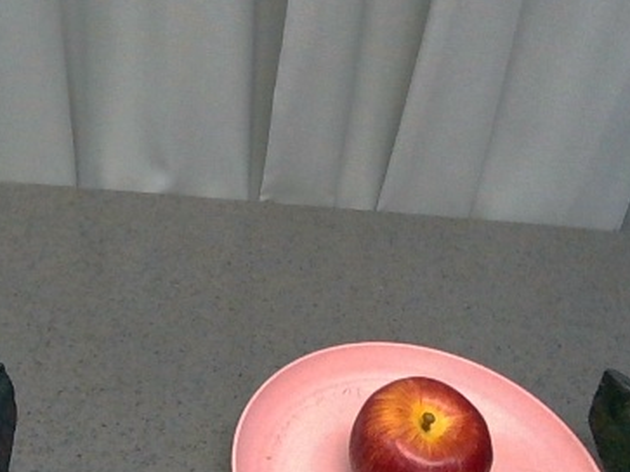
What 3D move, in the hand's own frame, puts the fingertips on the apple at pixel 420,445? right: 9.2 cm, down: 20.6 cm, forward: 19.7 cm
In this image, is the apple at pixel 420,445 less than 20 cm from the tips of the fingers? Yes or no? no
